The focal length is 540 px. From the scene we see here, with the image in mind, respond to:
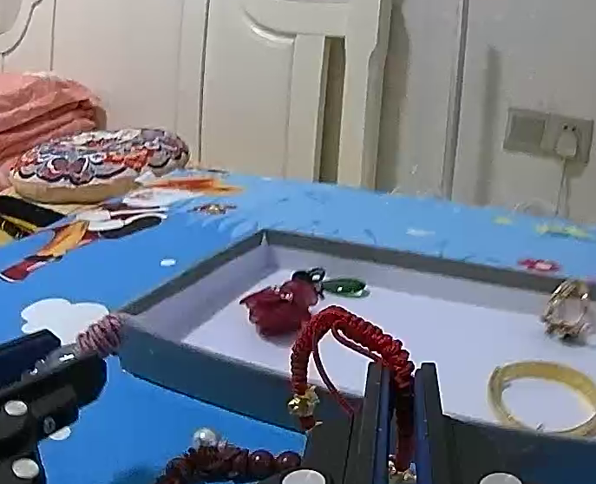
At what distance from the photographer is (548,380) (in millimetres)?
261

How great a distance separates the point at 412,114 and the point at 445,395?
0.904 m

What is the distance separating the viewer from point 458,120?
3.268 feet

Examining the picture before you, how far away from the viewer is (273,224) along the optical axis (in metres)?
0.527

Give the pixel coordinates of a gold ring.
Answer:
[570, 319]

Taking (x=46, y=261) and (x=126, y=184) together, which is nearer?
(x=46, y=261)

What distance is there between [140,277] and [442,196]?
76.5 centimetres

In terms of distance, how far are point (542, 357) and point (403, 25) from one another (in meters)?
0.915

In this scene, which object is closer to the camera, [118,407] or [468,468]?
[468,468]

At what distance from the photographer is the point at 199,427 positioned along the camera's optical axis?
240mm

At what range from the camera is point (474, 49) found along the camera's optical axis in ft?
3.219

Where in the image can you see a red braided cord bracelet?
(349, 341)

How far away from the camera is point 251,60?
1.169 meters

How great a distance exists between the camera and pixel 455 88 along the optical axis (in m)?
0.983

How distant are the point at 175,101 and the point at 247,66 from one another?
232 mm

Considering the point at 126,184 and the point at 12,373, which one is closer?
the point at 12,373

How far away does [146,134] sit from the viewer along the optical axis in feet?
3.504

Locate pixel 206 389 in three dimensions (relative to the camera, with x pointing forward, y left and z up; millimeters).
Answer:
(252, 46, -70)

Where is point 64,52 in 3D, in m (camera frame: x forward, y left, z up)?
(1.448, 0.728, 0.561)

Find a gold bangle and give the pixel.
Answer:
(548,397)
